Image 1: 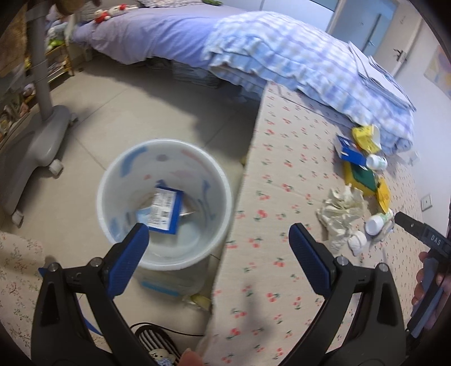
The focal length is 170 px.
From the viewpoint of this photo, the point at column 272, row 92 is 37 cm away.
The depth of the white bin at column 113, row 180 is 22 cm.
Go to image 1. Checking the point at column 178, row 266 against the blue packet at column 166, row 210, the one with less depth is the point at column 178, row 266.
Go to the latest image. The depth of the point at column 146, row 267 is 17 cm.
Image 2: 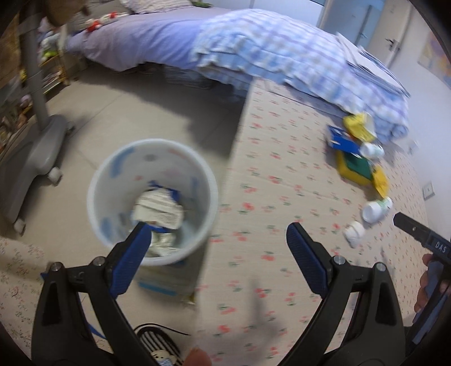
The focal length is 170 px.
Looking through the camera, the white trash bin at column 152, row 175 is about 33 cm away.
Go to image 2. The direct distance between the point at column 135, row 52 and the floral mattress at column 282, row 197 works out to 86 cm.
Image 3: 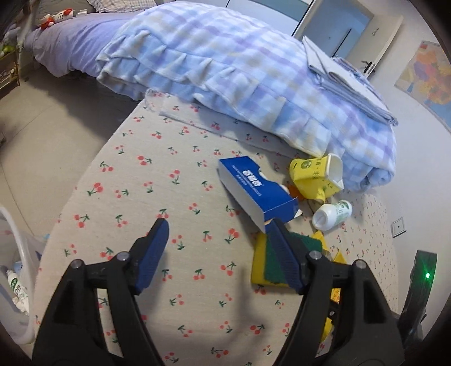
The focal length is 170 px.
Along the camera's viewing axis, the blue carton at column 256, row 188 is 18 cm out.
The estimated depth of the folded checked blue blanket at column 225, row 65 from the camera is 23 cm.
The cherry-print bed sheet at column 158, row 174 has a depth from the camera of 18 cm.
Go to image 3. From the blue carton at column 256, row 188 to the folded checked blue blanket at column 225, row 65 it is 19 cm.
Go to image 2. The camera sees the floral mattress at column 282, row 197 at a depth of 23 cm.
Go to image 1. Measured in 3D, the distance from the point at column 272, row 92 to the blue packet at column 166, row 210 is 36 cm.
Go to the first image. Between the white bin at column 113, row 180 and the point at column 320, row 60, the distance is 52 cm.
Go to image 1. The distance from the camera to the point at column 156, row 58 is 86 cm.
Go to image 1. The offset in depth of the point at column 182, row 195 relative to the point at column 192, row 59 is -19 cm.
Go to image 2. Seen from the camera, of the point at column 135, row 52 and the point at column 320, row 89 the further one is the point at column 135, row 52.
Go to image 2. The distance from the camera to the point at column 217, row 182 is 59 cm.
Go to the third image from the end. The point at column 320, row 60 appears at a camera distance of 31 cm.
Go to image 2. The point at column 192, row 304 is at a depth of 37 cm.
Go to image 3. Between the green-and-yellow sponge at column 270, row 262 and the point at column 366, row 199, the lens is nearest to the green-and-yellow sponge at column 270, row 262.
